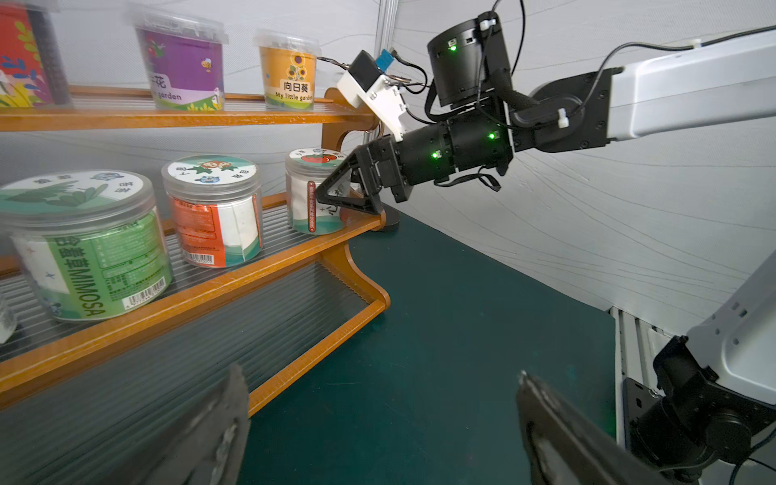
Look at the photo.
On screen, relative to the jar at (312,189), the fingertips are lower.
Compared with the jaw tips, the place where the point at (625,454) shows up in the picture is lower.
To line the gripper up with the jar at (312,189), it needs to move 8.6 centimeters to the left.
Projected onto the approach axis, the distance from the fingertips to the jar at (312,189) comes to 25.6 centimeters.
